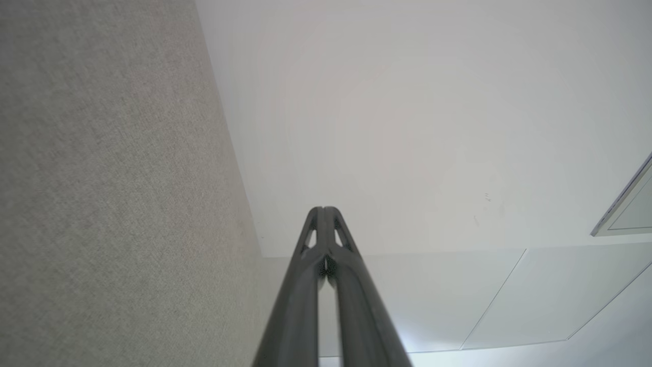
Give me the range from the camera to pixel [214, 317]. Report lengths in centimeters. Answer in JSON. -> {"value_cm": 30.6}
In this picture, how far from the camera is pixel [100, 182], in centimeters? Answer in JSON. -> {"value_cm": 15.8}
Which is closest to the camera between pixel [160, 286] and pixel [487, 283]? Answer in JSON. -> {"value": "pixel [160, 286]"}
6 cm: is pixel [69, 272] farther than that from the camera? Answer in JSON. -> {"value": true}
How far from the camera would you say pixel [102, 215] is, in centimeters? Answer in JSON. -> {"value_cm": 15.8}
How far off is pixel [129, 292] from whoever took this picture, in centimeters? Answer in JSON. -> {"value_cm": 17.8}
